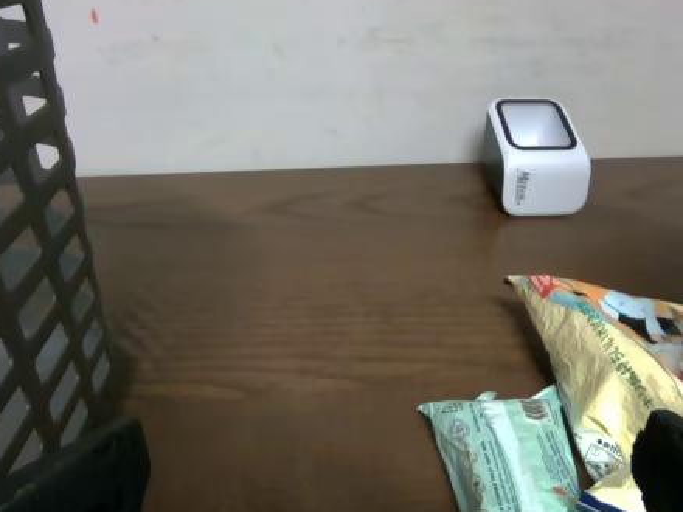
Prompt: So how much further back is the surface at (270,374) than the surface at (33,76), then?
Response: The surface at (270,374) is 12.0 centimetres farther back.

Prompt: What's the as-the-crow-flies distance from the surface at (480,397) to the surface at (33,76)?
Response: Straight line: 27.2 centimetres.

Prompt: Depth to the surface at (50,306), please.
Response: It's about 21.2 centimetres away.

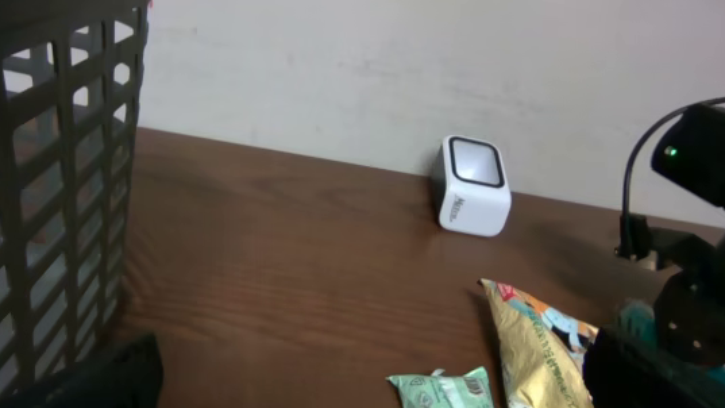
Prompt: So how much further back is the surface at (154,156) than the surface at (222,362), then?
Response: The surface at (154,156) is 21.6 centimetres farther back.

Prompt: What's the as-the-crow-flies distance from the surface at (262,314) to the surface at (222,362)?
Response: Straight line: 5.7 centimetres.

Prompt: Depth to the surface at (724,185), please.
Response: It's about 32.7 centimetres away.

